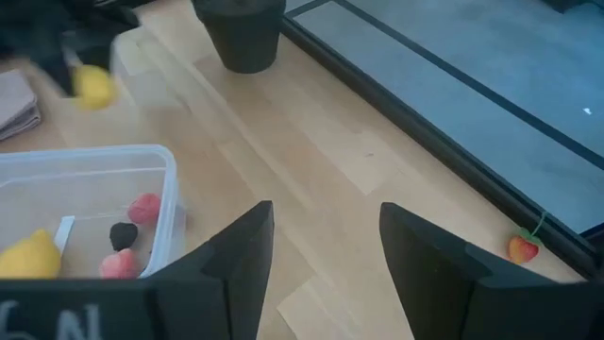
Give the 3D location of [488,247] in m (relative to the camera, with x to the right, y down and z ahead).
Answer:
(0.181, 0.076, 0.296)

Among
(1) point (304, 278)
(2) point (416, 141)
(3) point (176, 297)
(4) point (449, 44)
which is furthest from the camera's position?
(4) point (449, 44)

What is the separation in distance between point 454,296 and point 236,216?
10.51 inches

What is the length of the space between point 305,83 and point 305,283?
0.858 ft

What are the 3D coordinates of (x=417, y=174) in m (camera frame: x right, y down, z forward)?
(0.128, 0.004, 0.341)

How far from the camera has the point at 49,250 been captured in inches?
10.51

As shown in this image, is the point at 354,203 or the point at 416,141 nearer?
the point at 354,203

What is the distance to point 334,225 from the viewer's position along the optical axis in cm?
30.6

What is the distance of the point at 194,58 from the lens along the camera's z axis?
441mm

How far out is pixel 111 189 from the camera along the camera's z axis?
0.29 m

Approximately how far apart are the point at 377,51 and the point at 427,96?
0.46m

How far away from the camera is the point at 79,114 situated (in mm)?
380

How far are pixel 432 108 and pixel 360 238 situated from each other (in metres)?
1.55

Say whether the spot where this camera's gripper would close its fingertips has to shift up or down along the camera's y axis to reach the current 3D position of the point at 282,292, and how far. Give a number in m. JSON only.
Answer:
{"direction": "down", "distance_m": 0.090}

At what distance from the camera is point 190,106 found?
1.281 feet

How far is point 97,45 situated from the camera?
0.28 metres

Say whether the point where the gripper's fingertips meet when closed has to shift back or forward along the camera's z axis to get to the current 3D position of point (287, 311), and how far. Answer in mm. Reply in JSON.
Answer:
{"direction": "forward", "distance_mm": 154}

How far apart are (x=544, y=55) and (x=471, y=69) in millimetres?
519

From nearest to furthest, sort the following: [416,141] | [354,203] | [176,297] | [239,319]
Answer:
[176,297]
[239,319]
[354,203]
[416,141]

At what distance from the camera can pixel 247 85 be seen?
0.41m

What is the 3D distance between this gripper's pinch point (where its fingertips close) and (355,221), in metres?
0.21

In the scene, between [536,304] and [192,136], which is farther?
[192,136]

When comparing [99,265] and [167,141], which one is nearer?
[99,265]

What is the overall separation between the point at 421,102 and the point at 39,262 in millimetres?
1722

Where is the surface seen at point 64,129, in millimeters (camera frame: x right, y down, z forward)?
(-289, -49, 367)

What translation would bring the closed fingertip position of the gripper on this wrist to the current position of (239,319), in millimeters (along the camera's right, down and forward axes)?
(-24, 12, -46)

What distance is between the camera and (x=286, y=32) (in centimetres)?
46.4
